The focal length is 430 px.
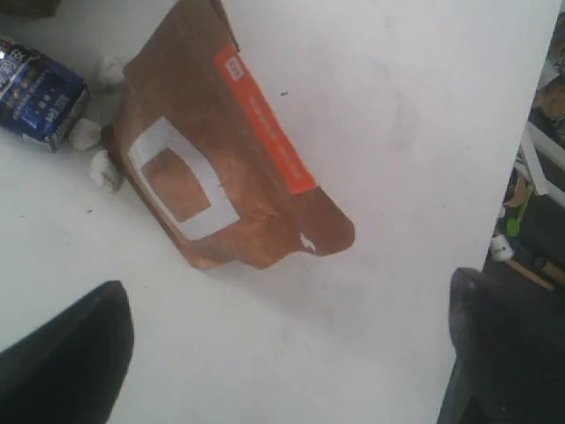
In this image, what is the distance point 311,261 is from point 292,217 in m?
0.17

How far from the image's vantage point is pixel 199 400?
1.044ft

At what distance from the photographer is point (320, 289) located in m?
0.37

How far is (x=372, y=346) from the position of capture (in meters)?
0.39

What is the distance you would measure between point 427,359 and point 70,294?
31.2cm

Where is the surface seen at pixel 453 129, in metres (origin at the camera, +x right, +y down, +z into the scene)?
(0.179, -0.066, 0.456)

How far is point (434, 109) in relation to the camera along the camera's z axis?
447 mm

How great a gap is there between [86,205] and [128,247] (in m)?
0.04

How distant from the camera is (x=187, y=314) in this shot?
322 mm

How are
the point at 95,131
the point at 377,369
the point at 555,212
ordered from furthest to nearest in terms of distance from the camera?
the point at 555,212 → the point at 377,369 → the point at 95,131

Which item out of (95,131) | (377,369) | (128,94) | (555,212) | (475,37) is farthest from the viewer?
(555,212)

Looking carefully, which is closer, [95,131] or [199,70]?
[199,70]

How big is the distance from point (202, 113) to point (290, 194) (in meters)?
0.06

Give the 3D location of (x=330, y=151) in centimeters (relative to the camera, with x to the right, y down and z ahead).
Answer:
(4.4, -3.7, 39.0)

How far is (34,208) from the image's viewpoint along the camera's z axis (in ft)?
0.94

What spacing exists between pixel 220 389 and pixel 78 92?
0.23m

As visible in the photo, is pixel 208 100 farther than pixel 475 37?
No

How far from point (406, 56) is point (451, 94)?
67 mm

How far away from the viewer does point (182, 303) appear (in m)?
0.32

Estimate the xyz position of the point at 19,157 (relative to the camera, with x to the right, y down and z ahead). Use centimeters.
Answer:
(-17.1, -2.3, 28.8)

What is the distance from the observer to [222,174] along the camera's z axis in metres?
0.22

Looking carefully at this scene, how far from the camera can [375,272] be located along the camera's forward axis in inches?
15.55

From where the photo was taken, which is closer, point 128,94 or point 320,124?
point 128,94
